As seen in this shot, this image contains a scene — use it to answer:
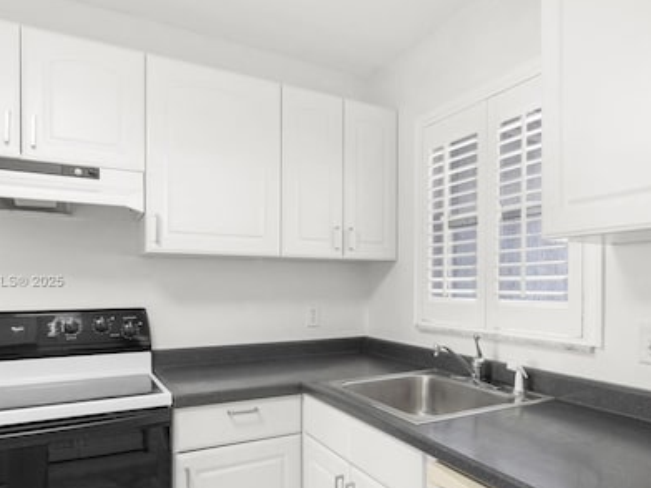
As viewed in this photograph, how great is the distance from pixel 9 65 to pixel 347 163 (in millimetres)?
1336

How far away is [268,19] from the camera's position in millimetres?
2331

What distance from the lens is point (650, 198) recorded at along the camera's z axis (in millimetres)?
991

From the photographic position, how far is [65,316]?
2063 millimetres

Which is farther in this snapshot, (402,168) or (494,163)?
(402,168)

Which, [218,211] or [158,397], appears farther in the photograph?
[218,211]

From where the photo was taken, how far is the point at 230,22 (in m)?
2.38

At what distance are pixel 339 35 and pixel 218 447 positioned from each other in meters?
1.93

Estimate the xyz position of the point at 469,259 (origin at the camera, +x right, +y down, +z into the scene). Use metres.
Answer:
(0.63, 0.07, 2.01)

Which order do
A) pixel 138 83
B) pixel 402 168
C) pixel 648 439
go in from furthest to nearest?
pixel 402 168 > pixel 138 83 > pixel 648 439

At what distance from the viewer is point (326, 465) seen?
1689mm

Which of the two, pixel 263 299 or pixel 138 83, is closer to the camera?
pixel 138 83

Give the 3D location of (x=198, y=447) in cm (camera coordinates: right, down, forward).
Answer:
(-44, 73, 172)

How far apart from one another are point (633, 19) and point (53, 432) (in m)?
1.92

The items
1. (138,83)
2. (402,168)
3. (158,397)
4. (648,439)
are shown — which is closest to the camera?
(648,439)

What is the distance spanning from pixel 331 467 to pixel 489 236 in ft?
3.51

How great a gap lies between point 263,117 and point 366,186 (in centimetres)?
59

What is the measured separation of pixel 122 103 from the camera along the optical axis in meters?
2.01

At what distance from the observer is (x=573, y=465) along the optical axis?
0.95 meters

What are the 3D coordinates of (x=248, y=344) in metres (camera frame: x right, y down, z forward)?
(-0.38, 0.51, 2.45)

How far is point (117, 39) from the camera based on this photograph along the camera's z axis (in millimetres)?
2358

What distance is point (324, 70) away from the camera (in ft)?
9.11

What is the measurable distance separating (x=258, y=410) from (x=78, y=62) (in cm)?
145
